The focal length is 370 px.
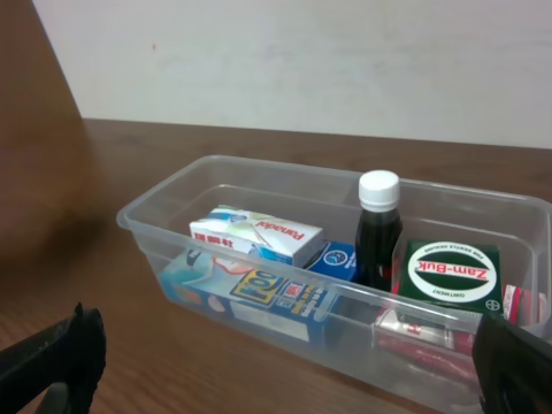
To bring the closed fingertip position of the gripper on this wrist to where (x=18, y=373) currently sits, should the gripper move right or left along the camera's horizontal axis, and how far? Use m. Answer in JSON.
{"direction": "left", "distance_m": 0.050}

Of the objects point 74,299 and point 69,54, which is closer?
point 74,299

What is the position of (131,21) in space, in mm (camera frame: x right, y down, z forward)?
(-291, -376, 758)

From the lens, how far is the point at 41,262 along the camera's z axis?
45.3 cm

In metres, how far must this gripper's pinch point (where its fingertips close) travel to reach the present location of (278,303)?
0.17

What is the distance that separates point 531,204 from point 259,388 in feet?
0.76

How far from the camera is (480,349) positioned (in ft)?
0.30

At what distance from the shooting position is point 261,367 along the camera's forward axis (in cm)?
28.9

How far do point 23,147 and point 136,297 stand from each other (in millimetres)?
688

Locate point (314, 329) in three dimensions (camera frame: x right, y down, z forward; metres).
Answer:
(0.027, 0.086, 0.260)

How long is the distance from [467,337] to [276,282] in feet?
0.40

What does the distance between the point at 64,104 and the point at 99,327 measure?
1060 millimetres

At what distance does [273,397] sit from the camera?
0.27m

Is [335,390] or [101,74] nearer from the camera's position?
[335,390]

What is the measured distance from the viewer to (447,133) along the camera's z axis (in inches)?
22.27

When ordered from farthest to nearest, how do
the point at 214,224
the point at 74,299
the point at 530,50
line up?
the point at 530,50 > the point at 74,299 > the point at 214,224

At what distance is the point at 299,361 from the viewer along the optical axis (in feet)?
0.94

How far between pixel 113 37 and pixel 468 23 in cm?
69.8

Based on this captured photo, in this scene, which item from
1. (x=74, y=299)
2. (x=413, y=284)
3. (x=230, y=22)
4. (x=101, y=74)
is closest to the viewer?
(x=413, y=284)

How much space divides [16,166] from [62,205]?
279mm

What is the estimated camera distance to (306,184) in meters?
0.35

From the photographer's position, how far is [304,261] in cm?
32.5

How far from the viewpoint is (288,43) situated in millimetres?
616

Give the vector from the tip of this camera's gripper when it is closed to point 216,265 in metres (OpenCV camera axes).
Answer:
(-0.047, 0.009, 0.189)

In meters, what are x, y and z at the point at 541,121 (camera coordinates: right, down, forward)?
(0.364, -0.118, 0.495)

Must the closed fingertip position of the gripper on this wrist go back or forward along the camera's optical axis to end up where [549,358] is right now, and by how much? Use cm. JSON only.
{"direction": "back", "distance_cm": 2.7}
